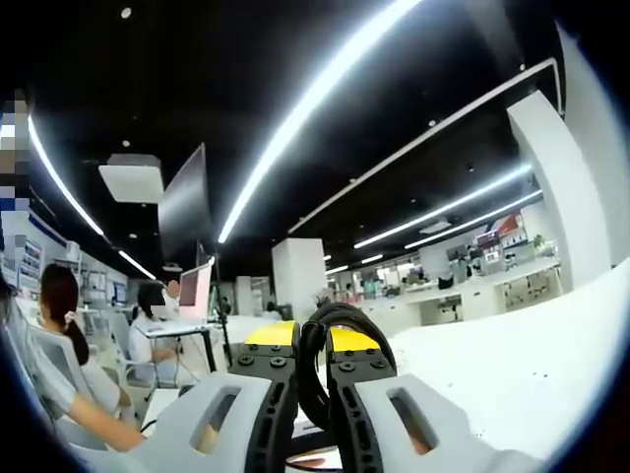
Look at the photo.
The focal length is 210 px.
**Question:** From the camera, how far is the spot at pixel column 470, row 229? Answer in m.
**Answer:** 3.991 metres

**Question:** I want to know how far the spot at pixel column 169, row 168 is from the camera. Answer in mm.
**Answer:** 2411 millimetres

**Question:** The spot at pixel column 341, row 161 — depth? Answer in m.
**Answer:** 2.924 metres

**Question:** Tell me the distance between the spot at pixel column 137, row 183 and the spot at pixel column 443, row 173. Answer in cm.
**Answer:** 483.6 centimetres

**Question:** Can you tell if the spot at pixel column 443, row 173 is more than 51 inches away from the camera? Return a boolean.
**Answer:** true

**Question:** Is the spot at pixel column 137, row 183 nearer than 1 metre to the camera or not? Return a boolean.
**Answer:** false

